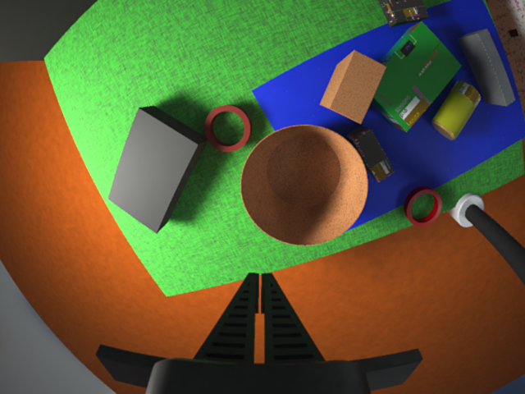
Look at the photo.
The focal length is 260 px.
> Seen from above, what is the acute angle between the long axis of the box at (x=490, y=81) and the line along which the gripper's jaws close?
55°
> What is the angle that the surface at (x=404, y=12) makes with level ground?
0°
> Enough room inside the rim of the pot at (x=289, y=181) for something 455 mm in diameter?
nope
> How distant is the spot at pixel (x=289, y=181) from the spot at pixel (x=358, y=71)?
310 mm
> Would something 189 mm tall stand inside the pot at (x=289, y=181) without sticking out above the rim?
nope
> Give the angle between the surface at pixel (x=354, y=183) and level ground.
73°
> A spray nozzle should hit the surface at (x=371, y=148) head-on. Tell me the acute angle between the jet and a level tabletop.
90°
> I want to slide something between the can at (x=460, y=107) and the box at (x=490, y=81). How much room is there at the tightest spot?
41 mm
